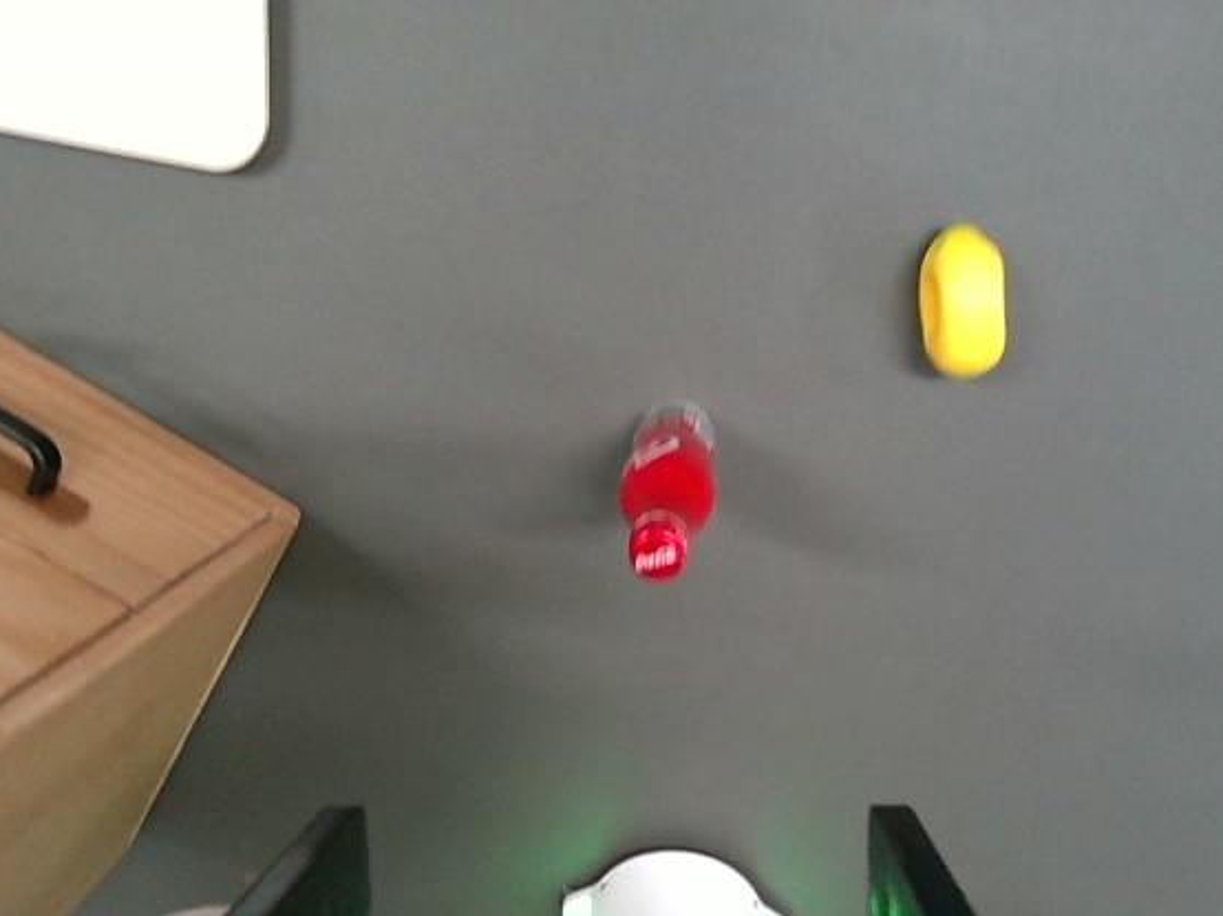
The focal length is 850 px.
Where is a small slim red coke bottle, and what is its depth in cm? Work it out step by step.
Location: (667, 475)
Endpoints: (621, 491), (714, 491)
Span in pixels = 714 - 621 = 93 px
True span ≈ 5.0 cm
Depth = focal length * true span / span in pixels = 850 * 5.0 / 93 = 45.7 cm
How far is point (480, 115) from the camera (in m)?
0.490
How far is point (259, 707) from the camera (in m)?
0.653
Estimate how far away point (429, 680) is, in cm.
63.8
